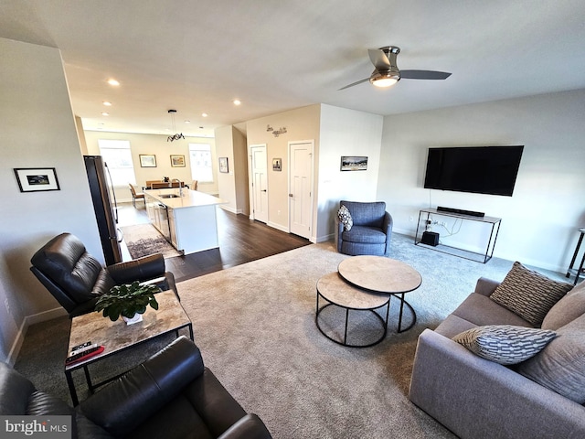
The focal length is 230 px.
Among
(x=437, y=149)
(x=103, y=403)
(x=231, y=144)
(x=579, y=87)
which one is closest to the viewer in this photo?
(x=103, y=403)

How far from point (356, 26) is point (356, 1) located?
29cm

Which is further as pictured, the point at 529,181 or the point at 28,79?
the point at 529,181

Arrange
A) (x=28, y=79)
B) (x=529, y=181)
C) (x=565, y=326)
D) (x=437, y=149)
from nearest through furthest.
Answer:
(x=565, y=326) < (x=28, y=79) < (x=529, y=181) < (x=437, y=149)

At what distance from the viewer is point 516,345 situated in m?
1.22

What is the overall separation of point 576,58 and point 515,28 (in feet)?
3.68

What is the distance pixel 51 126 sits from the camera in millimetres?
2363

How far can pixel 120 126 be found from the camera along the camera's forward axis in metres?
7.60

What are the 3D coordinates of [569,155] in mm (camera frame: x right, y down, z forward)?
(4049, -940, 3400)

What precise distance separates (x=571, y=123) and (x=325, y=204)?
12.4 ft

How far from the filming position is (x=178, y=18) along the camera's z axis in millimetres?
1759

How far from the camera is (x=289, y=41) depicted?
2.06 metres

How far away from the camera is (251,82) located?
3146 millimetres

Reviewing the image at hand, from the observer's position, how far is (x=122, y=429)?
1069 mm

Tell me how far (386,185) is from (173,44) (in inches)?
195

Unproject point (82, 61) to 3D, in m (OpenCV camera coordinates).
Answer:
(-2.29, -1.72, 2.55)

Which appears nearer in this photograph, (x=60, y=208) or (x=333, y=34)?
(x=333, y=34)

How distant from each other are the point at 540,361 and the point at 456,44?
2.42 metres

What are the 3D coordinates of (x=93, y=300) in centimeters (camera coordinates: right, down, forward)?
(-166, 67, 194)

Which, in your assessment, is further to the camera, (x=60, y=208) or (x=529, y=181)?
(x=529, y=181)

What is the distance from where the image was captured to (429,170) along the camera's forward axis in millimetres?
4746

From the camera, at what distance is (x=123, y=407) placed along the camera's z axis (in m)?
1.08

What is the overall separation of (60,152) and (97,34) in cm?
125
